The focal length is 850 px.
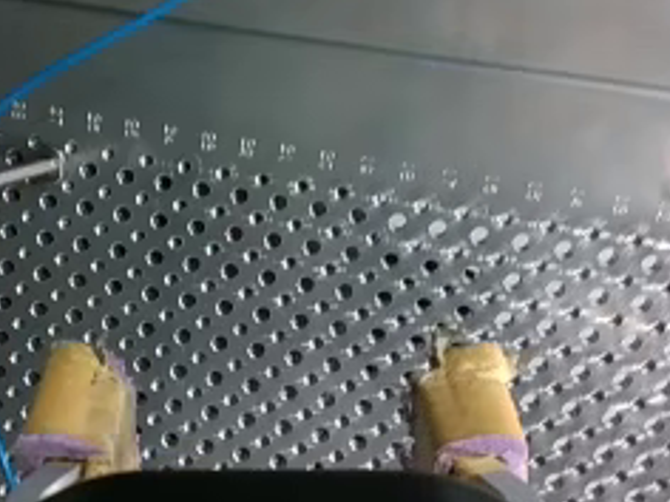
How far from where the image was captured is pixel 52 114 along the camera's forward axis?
1.396 feet

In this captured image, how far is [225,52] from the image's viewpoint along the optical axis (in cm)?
41.3

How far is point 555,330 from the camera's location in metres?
0.430

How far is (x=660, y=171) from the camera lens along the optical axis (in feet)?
1.346

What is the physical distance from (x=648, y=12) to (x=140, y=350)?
295 mm

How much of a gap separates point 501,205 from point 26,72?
245mm

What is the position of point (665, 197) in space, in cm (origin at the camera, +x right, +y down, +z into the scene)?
(15.3, -2.5, 41.3)

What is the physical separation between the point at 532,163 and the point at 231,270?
15.7 centimetres

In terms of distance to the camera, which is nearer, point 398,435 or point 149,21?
point 149,21

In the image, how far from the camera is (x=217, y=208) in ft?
1.412

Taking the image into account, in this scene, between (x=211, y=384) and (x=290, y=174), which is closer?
(x=290, y=174)

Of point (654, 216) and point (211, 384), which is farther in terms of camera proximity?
point (211, 384)

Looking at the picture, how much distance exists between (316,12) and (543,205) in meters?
0.142

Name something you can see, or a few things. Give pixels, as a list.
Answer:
- blue cable (129,26)

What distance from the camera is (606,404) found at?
0.436 metres

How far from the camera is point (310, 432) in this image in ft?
1.478

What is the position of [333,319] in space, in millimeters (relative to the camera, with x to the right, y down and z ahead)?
(-1, 35, 436)

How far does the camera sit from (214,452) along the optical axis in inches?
17.99
